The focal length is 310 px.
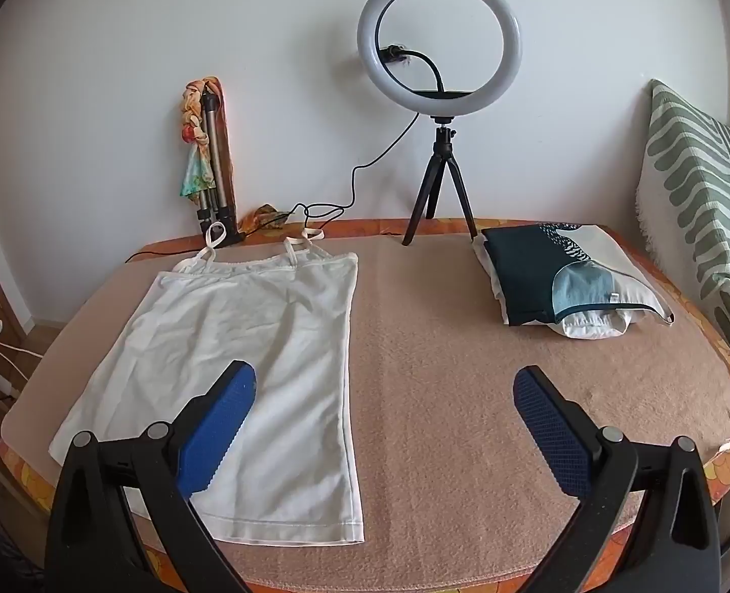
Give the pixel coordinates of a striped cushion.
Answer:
(710, 186)

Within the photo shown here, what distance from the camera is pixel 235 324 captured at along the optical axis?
37.6 centimetres

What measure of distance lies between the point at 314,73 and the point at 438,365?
52.6 centimetres

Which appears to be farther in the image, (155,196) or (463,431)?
(155,196)

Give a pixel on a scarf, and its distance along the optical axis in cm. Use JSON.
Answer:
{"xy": [196, 172], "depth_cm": 50.1}

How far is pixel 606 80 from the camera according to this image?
39.8cm

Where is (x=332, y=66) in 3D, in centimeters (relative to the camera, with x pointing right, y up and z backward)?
(-6.6, 41.3, -44.8)

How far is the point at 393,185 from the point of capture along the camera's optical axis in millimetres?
590

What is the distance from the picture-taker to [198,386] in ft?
0.966

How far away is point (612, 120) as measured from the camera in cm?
45.1

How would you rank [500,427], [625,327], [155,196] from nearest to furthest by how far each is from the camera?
[500,427] → [625,327] → [155,196]

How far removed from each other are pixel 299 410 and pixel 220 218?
0.456 meters

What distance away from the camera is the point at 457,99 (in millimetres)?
390

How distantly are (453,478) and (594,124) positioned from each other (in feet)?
2.383

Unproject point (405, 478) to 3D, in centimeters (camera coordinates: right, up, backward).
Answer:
(3.0, -14.5, -21.5)

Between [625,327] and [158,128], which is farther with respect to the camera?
[158,128]

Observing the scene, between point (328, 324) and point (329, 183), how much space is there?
13.51 inches

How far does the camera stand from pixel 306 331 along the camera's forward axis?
13.82 inches

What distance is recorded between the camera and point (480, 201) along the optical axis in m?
0.603

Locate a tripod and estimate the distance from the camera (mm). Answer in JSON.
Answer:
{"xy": [441, 59], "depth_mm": 427}
